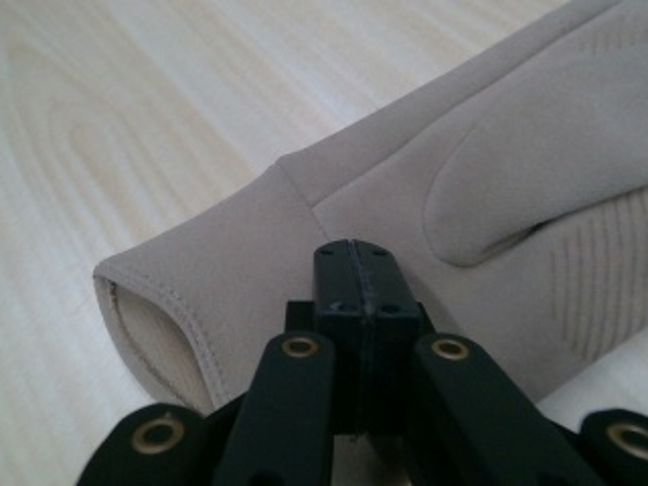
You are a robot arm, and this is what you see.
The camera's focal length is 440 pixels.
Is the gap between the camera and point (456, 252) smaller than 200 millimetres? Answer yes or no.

Yes.

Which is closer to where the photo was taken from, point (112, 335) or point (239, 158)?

Point (112, 335).

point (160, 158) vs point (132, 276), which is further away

Point (160, 158).

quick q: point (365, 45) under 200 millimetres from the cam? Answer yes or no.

Yes.

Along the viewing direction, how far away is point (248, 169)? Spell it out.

One hundred thirty-five millimetres.

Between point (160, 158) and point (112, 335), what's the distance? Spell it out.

Fifty-nine millimetres.

